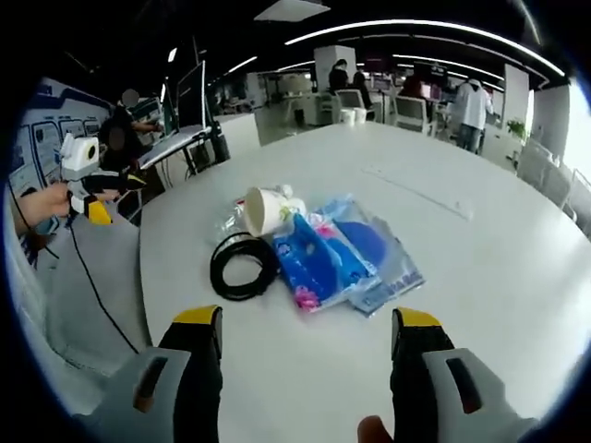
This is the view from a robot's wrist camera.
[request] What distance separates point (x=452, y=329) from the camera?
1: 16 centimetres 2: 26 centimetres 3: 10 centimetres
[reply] 1
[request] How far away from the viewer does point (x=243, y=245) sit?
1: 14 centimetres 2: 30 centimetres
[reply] 2
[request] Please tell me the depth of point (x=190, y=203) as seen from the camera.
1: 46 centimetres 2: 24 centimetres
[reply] 1
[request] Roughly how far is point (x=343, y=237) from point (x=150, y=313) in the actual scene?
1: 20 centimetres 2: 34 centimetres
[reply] 2
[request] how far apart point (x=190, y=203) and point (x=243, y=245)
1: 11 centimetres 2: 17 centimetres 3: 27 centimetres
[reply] 3
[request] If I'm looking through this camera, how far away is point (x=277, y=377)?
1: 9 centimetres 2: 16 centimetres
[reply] 2
